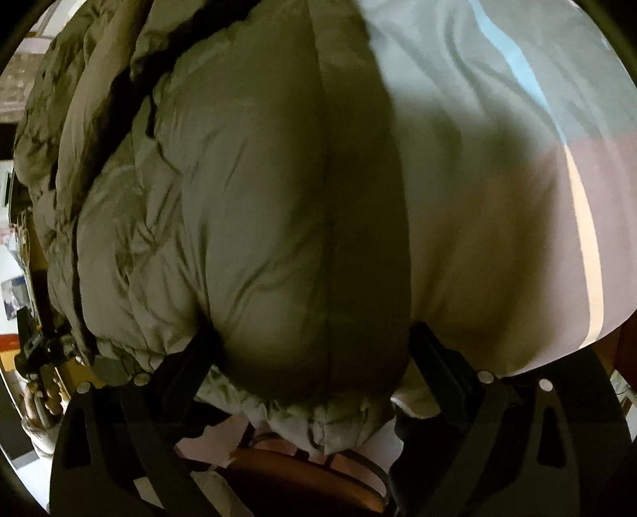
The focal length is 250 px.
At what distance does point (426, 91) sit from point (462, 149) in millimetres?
35

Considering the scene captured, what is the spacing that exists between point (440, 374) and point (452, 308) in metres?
0.038

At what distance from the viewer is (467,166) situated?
91mm

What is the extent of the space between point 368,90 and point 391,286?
9.5 cm

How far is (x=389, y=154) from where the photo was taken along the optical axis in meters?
0.100

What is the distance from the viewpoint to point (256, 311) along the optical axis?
9.6cm

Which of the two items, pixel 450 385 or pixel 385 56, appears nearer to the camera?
pixel 450 385

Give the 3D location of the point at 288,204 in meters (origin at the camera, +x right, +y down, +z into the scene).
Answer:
(-0.010, -0.021, 0.091)

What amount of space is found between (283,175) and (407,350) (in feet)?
0.310

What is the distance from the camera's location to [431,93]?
0.295ft

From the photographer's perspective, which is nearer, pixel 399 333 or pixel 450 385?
pixel 450 385

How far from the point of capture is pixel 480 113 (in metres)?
0.083

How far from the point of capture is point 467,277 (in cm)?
9.8

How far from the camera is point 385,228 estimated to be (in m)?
0.102

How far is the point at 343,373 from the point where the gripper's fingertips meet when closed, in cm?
3.4

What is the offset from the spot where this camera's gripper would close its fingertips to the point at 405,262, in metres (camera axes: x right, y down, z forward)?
(0.038, -0.035, -0.026)

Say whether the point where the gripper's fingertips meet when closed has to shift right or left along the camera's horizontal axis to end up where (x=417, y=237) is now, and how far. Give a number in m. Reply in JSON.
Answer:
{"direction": "right", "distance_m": 0.044}

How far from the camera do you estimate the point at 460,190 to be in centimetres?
9.4

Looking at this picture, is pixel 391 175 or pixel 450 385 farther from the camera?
pixel 391 175

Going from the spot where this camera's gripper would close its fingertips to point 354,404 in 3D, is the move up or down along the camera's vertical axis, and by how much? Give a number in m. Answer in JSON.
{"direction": "down", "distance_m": 0.032}

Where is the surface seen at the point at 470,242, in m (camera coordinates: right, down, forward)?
(0.071, -0.008, 0.096)

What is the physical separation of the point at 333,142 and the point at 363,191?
1.04 inches

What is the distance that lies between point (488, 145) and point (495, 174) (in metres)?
0.014

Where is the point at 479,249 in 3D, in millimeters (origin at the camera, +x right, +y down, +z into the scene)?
(75, -5, 94)

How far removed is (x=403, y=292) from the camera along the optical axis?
103mm
